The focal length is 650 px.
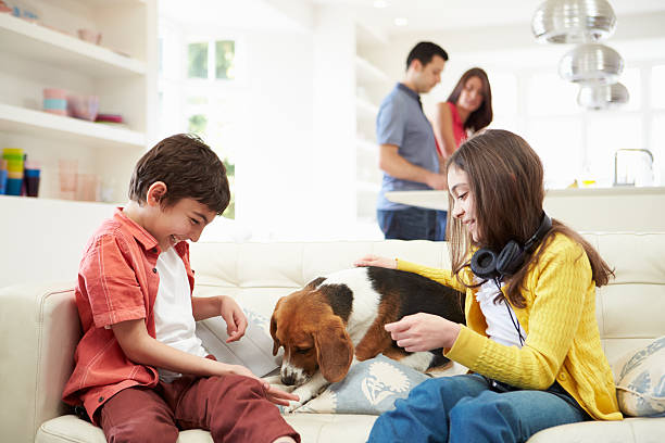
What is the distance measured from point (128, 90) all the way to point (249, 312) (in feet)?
8.58

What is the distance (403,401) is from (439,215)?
216cm

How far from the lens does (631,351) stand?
1521 mm

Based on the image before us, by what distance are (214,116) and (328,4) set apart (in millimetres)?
1601

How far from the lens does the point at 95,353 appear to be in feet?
4.58

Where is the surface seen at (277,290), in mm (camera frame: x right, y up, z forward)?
(-162, -204, 1906)

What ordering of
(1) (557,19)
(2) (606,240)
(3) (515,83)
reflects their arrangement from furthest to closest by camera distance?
(3) (515,83) → (1) (557,19) → (2) (606,240)

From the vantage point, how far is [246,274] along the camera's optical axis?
6.45 feet

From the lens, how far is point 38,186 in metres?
3.25

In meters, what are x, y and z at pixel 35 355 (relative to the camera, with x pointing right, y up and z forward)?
(-0.63, -0.28, 1.36)

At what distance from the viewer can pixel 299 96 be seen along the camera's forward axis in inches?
250

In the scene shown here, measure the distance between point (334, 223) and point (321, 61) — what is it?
161 centimetres

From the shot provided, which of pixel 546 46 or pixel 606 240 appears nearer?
pixel 606 240

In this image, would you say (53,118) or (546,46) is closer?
(53,118)

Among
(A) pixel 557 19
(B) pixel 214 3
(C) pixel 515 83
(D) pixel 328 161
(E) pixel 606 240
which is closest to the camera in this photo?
(E) pixel 606 240

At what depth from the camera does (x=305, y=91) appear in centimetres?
639

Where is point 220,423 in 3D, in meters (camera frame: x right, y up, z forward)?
(-0.22, -0.40, 1.27)

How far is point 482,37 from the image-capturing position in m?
7.19

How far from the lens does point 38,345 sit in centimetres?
137

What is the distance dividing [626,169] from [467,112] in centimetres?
95

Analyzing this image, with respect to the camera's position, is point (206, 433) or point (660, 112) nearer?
point (206, 433)

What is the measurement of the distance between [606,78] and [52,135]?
10.3 ft

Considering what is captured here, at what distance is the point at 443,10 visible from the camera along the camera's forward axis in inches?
260
